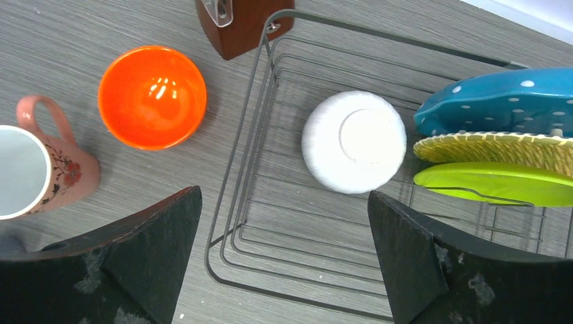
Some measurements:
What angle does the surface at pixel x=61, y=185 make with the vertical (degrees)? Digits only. 3
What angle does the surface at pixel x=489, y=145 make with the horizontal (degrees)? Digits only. 82
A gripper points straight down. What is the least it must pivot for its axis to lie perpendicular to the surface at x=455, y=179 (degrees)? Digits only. 82
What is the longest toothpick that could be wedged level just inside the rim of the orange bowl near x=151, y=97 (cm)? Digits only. 10.1
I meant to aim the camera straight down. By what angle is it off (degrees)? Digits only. 5
